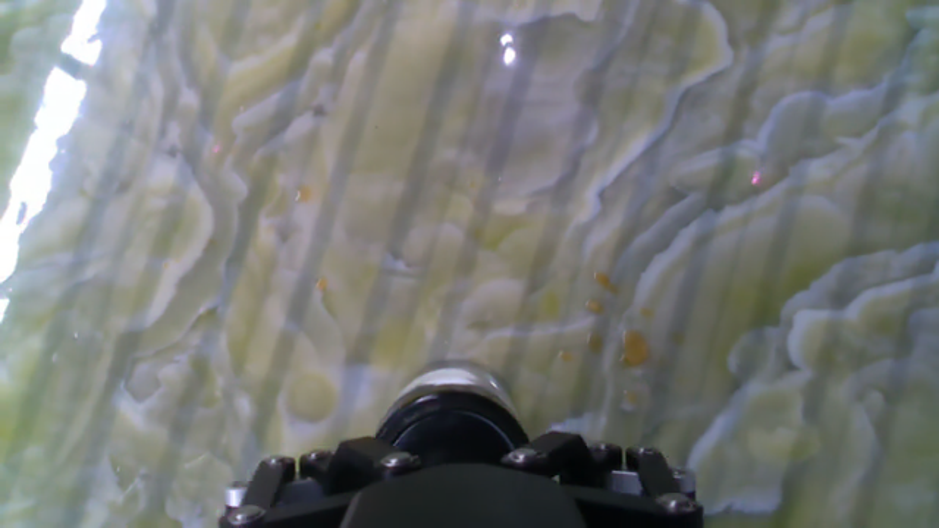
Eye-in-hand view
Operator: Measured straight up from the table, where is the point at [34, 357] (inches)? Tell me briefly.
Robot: It's 0.0 in up.
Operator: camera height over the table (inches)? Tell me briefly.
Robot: The camera is at 13.9 in.
